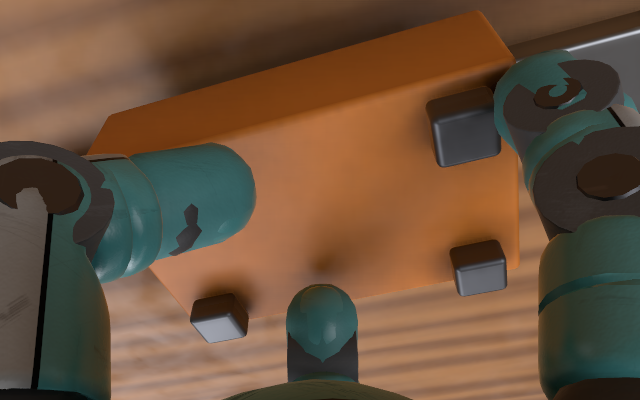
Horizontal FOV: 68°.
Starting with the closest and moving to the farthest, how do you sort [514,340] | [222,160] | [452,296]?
[222,160]
[452,296]
[514,340]

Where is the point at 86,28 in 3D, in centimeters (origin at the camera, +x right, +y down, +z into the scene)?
(-7.5, -5.5, 15.2)

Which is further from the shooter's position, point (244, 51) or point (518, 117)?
point (244, 51)

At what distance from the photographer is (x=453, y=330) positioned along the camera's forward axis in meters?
0.273

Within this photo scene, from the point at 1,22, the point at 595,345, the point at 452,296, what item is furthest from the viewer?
the point at 452,296

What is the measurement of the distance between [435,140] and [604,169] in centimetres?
4.4

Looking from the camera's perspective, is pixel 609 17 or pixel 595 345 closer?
pixel 595 345

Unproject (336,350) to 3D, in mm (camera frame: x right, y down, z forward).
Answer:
(5, 45, 142)

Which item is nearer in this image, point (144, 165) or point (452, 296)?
point (144, 165)

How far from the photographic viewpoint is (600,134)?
80 millimetres

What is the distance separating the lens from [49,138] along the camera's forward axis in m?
0.180

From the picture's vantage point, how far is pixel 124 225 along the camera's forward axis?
3.20 inches

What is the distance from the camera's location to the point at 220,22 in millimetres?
152

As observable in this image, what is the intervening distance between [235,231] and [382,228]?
5.6 centimetres

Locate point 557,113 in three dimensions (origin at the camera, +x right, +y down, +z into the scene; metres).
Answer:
(0.044, -0.016, 0.089)

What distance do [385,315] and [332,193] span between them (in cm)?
14.4

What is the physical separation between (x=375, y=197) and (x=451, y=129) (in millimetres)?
35

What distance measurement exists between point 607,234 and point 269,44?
0.121 m

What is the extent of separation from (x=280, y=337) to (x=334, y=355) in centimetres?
13.9

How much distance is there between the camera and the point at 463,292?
0.154m

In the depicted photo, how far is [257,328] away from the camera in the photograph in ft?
0.878

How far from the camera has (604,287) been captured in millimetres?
62

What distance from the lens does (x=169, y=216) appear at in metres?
0.090
